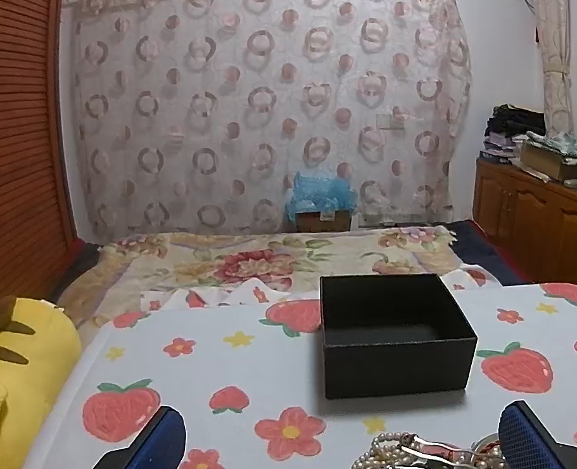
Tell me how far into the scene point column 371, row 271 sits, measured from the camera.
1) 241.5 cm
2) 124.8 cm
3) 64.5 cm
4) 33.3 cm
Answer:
2
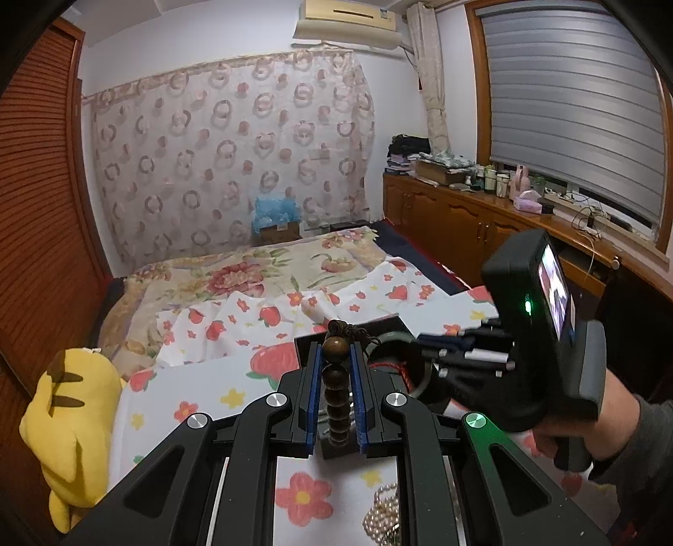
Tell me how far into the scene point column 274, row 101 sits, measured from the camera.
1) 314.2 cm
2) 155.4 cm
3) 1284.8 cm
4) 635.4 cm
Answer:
2
